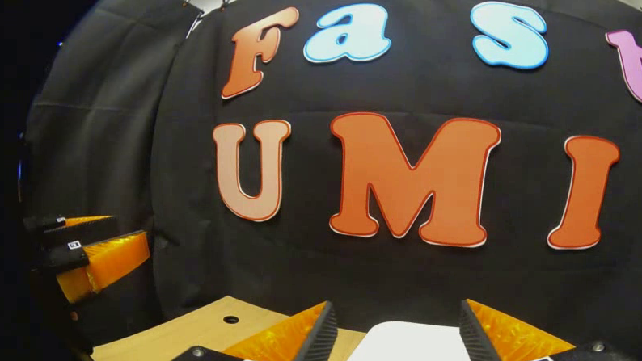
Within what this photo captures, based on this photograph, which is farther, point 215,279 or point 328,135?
point 215,279

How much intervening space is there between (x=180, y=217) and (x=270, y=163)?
41.7cm

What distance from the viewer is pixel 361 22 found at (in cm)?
56.4

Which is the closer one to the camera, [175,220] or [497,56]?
[497,56]

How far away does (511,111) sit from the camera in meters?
0.41

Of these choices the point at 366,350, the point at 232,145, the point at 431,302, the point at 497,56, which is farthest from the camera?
the point at 232,145

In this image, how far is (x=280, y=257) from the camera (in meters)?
0.72

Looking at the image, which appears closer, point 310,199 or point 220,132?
point 310,199

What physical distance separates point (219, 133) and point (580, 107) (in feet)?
3.27

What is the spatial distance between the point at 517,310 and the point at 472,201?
0.35 metres

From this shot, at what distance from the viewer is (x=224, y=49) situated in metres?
0.81

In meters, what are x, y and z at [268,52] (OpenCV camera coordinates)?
(-0.191, -0.439, 0.703)

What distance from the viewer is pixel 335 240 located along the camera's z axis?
626 mm

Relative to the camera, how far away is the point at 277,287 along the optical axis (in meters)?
0.74

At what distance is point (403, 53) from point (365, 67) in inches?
3.90

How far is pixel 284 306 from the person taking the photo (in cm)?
74.4

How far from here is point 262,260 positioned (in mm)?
755

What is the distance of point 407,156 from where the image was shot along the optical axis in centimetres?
52.1

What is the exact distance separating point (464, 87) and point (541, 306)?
2.079 ft

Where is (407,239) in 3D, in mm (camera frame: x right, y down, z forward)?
(188, 150, 538)

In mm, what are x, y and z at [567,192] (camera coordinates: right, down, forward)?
(501, 21, 354)

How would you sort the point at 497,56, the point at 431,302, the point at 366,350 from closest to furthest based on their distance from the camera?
the point at 366,350 → the point at 497,56 → the point at 431,302

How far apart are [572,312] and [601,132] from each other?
1.740 feet
